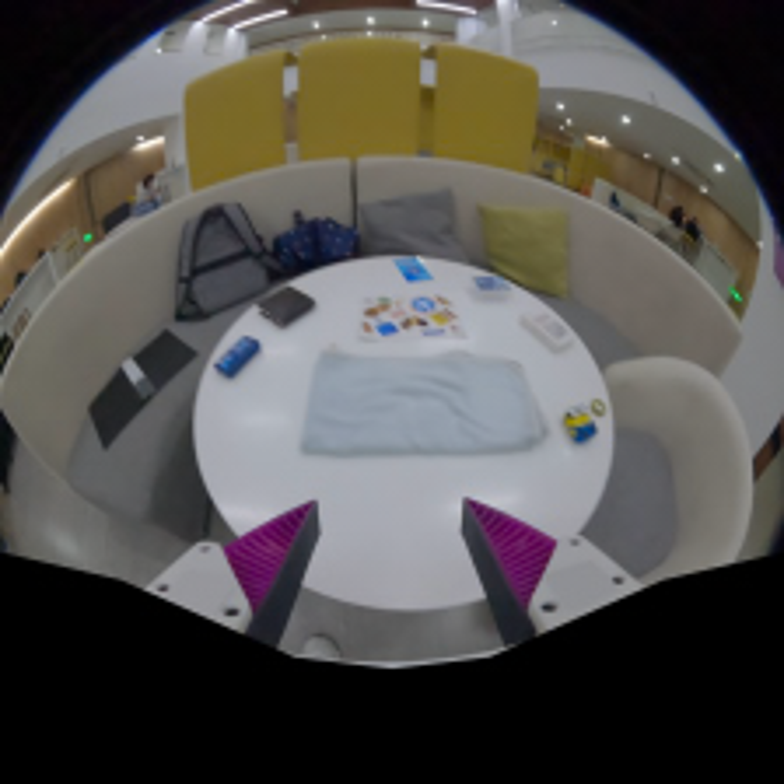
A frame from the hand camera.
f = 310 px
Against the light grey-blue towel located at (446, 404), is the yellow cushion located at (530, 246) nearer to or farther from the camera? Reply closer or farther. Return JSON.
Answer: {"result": "farther"}
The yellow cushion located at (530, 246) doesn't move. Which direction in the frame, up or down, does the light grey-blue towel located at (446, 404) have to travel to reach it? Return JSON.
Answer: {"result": "up"}
